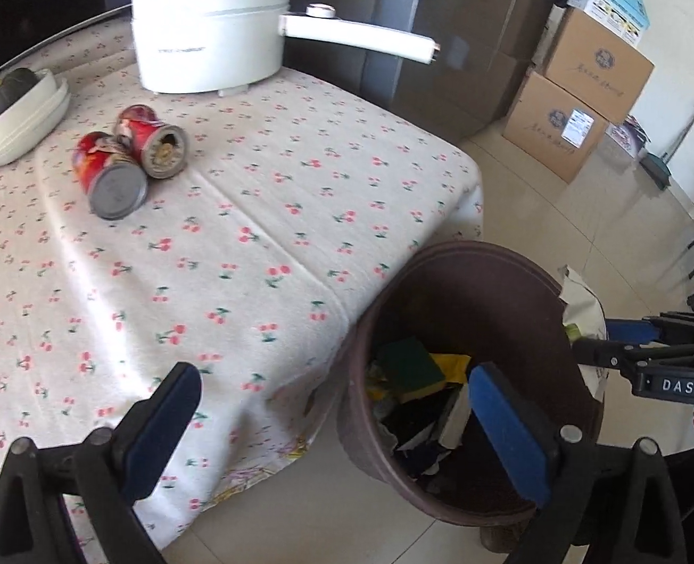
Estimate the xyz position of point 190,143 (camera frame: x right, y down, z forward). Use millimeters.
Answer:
(-157, -139, 283)

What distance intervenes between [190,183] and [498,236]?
689mm

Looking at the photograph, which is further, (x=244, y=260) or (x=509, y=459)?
(x=244, y=260)

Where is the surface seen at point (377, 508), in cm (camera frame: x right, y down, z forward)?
(4.9, 34.2, 40.8)

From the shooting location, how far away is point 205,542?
33.0cm

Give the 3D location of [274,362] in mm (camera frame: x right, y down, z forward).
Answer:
(-40, 45, 177)

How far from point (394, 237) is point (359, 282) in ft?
0.17

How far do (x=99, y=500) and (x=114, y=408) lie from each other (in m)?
0.14

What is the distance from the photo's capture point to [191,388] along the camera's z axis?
0.319ft

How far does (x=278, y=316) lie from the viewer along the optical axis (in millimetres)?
191

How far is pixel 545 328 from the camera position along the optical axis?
31.8 centimetres

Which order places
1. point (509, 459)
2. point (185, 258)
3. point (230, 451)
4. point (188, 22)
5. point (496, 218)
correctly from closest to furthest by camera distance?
1. point (509, 459)
2. point (230, 451)
3. point (185, 258)
4. point (188, 22)
5. point (496, 218)

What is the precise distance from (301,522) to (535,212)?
923 mm

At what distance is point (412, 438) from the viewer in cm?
40.7

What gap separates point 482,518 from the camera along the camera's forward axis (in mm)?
172

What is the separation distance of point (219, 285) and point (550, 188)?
1.09 meters

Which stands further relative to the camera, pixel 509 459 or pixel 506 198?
pixel 506 198

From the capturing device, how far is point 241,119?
320 millimetres

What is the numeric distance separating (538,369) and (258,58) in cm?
52.1

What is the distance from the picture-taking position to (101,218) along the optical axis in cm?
21.1

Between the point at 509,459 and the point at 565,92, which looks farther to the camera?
the point at 565,92

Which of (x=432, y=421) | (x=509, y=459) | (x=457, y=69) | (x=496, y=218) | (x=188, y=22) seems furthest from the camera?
(x=496, y=218)

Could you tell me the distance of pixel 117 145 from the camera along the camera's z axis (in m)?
0.20
